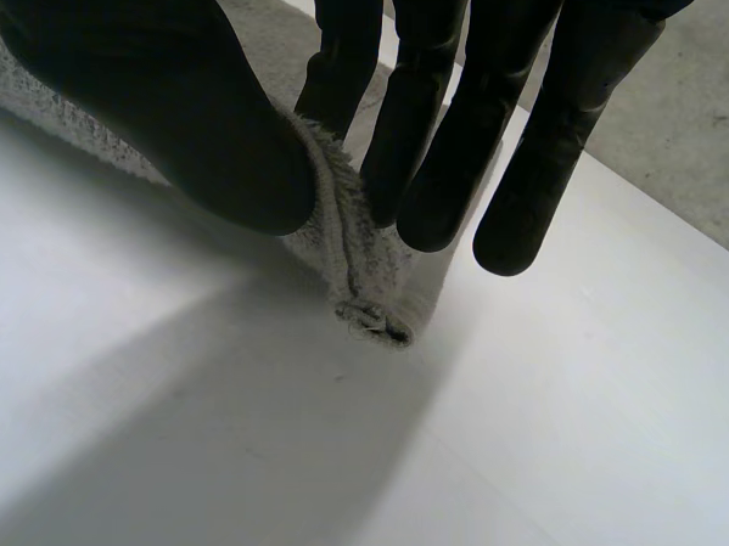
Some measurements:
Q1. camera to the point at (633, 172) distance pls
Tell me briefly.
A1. Seen from the camera, the point at (633, 172) lies at a depth of 59.2 centimetres.

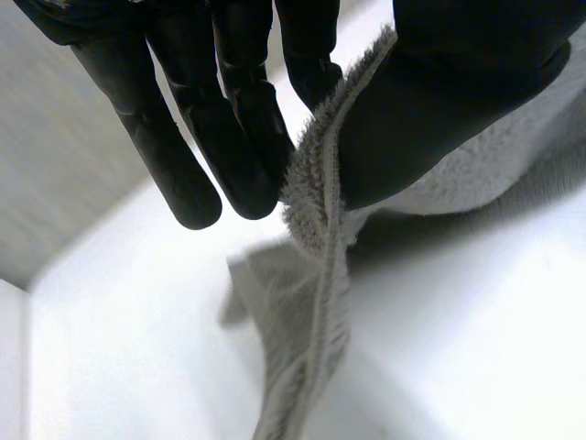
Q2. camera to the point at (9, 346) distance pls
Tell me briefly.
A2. Seen from the camera, the point at (9, 346) lies at a depth of 49.2 centimetres.

